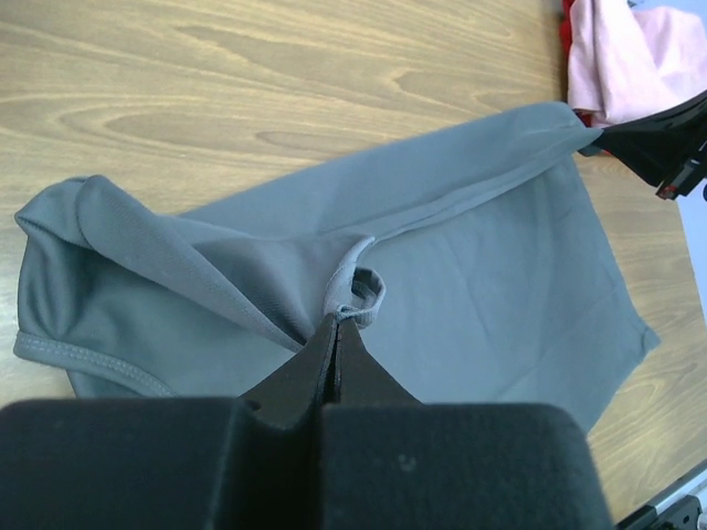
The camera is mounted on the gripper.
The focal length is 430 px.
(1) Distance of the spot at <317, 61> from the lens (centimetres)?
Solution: About 35.2 centimetres from the camera.
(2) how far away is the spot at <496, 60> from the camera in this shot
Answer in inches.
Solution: Estimated at 19.1 inches.
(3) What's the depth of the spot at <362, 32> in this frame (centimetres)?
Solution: About 38.5 centimetres.
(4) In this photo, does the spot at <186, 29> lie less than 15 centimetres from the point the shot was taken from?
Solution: No.
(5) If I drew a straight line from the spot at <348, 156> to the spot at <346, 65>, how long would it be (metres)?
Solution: Estimated: 0.085 metres.
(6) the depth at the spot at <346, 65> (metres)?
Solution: About 0.368 metres from the camera.
